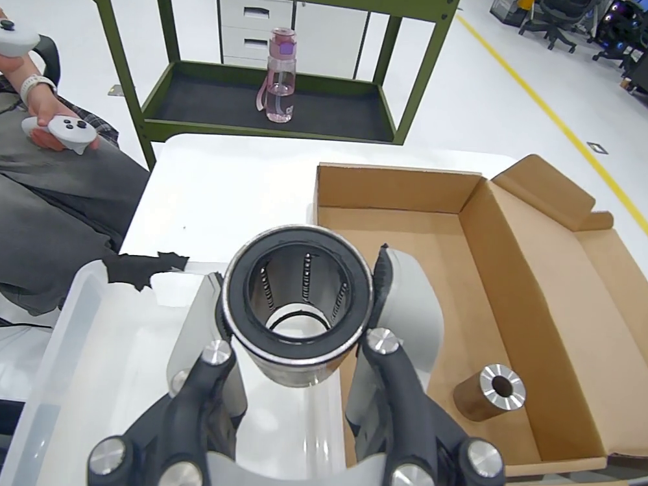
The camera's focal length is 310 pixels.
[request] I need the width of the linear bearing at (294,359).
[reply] 5.1 centimetres.
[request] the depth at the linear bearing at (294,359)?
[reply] 9.9 centimetres.
